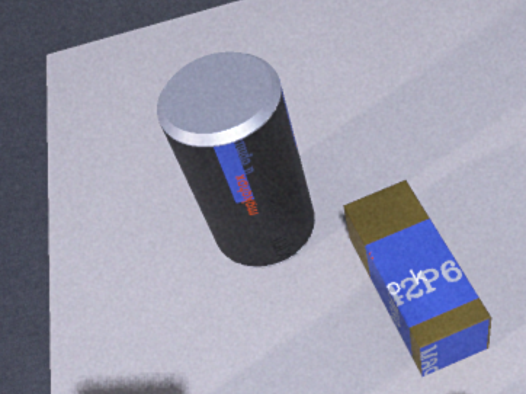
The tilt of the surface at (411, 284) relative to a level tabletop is 0°.
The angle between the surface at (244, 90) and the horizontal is 0°.
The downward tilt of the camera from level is 50°.
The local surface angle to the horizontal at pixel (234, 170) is 90°.
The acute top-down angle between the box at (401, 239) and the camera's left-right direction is 71°.
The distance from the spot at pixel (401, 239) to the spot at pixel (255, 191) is 8.6 centimeters.
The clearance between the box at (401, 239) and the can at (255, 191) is 2.4 centimeters.
